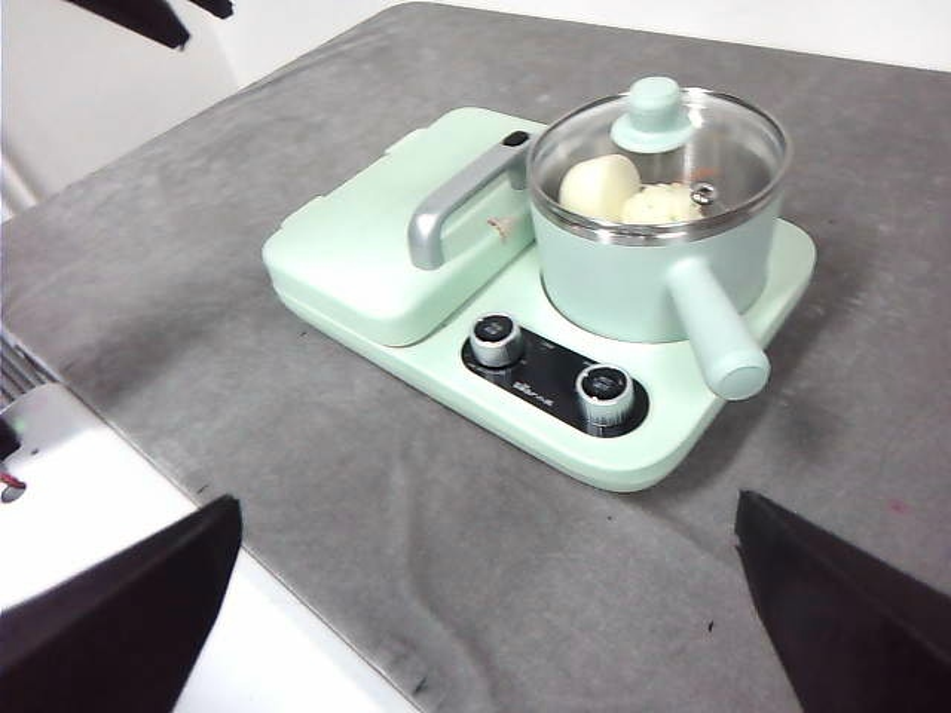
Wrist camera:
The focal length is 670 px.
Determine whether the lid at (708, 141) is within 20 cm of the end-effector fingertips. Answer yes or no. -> No
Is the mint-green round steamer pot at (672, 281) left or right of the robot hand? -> right
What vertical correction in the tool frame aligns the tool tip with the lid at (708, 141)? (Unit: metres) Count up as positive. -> 0.043
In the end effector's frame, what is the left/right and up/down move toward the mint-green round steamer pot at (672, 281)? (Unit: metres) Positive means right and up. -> [0.105, -0.028]
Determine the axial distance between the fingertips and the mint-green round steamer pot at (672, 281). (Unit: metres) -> 0.268
